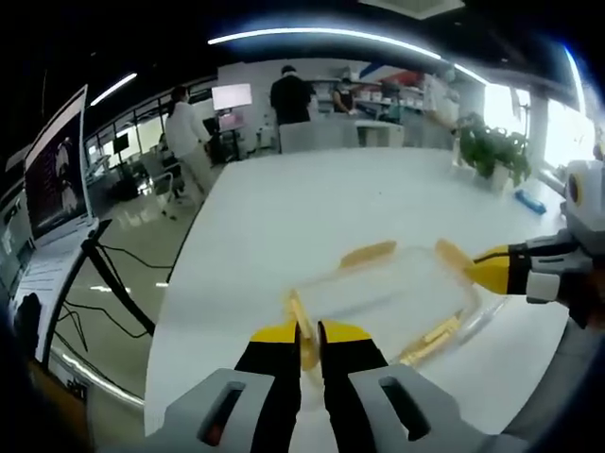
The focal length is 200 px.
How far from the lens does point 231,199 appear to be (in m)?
0.567

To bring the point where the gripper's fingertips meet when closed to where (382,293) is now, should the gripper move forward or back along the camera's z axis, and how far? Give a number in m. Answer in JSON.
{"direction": "forward", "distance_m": 0.126}

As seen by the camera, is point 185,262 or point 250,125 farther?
point 250,125

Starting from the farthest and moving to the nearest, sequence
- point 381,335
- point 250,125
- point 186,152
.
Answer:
1. point 250,125
2. point 186,152
3. point 381,335

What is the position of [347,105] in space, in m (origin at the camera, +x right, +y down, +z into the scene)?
(0.785, -2.463, 3.432)

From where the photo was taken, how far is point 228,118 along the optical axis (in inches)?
92.67

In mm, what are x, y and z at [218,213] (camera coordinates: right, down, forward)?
(-237, -38, 495)

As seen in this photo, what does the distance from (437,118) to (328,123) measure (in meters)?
0.952

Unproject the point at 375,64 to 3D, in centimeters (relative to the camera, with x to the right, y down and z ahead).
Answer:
(179.9, -435.5, 379.0)

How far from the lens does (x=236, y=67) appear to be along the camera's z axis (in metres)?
3.323

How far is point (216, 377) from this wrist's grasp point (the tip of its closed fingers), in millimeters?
80

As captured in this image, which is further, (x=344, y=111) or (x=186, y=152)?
(x=344, y=111)

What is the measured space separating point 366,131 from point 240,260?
3705 millimetres

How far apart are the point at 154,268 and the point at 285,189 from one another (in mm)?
1676

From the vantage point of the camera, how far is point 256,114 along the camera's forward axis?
389.6 cm

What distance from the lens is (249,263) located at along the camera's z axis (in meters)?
0.332

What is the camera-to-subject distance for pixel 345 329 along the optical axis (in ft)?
0.296

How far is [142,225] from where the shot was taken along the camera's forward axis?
2.069m

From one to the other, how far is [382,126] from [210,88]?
3996 mm

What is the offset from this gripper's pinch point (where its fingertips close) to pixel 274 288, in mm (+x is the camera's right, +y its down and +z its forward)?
(-47, 39, 160)

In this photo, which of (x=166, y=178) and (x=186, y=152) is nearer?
(x=186, y=152)

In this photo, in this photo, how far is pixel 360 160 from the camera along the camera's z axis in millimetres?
819

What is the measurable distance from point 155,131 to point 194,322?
545.4cm

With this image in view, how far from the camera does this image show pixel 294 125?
3.123ft

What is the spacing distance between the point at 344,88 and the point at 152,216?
4.139 m

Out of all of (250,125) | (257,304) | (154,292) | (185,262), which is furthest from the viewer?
(250,125)

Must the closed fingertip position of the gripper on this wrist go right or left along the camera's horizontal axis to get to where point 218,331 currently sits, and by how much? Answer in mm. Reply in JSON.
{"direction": "left", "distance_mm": 116}
